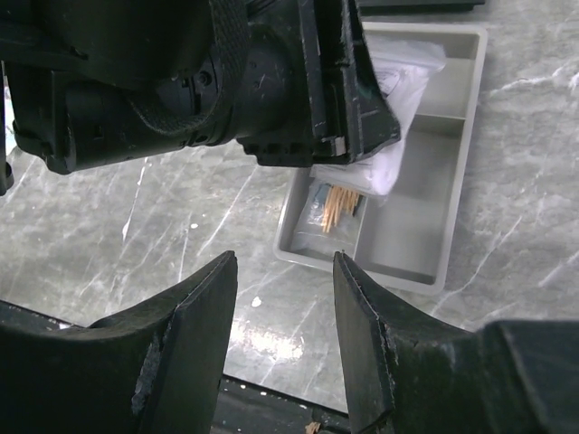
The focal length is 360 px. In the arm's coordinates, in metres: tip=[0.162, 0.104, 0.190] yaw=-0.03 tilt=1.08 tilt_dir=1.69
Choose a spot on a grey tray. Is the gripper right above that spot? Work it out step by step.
Grey tray: pixel (418, 217)
Spot straight below the gripper: (348, 271)
Gap right in the picture: about 0.064 m
Gap up in the picture: about 0.048 m
Picture right, in the arm's axes = (cos(yaw), sin(yaw)) = (cos(-0.03), sin(-0.03)) = (1.000, -0.030)
Picture up, in the arm's axes = (-sin(yaw), cos(yaw)) = (0.030, 1.000)
Move = gap right * picture right + gap up * picture up = 0.064 * (1.000, -0.030) + 0.048 * (0.030, 1.000) = (0.065, 0.046) m
Target = tip + move = (0.162, 0.104) + (0.065, 0.046) = (0.227, 0.150) m
Length of the move = sqrt(0.065^2 + 0.046^2) = 0.080 m
Lined up (within 0.02 m)? 0.080 >= 0.02, so no
